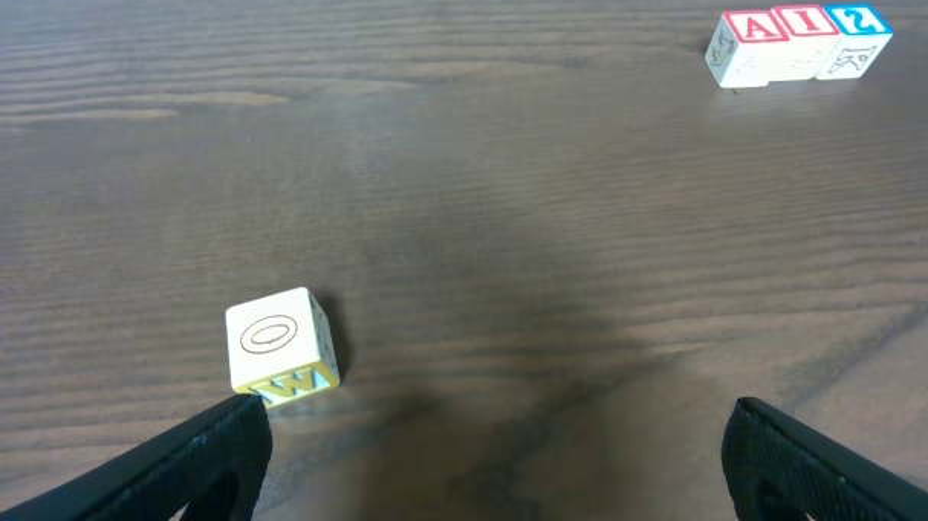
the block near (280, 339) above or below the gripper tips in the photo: Above.
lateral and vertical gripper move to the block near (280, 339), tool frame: 7 centimeters left, then 3 centimeters down.
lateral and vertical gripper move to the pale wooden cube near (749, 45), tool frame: 14 centimeters right, then 5 centimeters up.
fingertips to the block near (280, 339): 10 centimeters.
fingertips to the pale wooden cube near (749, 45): 26 centimeters.
